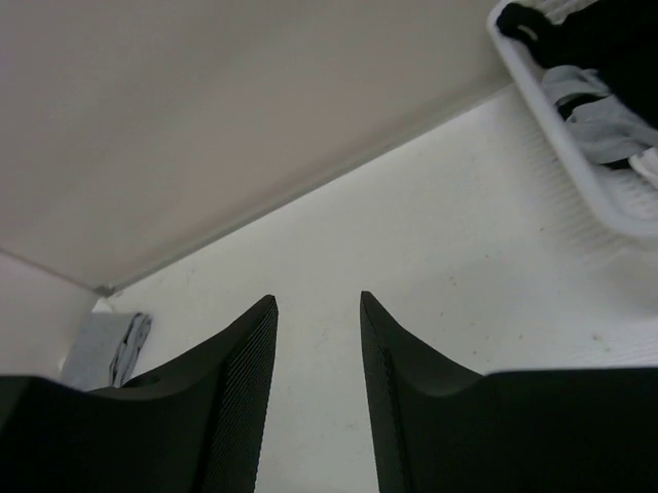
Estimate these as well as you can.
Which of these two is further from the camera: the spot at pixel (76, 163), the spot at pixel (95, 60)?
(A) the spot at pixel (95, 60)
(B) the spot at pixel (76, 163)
B

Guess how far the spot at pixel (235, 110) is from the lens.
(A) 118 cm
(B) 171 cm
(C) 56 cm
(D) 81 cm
C

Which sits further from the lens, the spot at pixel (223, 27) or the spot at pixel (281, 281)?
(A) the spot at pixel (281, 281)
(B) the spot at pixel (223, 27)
A

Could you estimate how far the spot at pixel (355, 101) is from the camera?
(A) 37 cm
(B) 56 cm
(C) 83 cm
B

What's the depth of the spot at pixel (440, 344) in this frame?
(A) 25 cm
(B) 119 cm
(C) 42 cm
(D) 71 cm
C

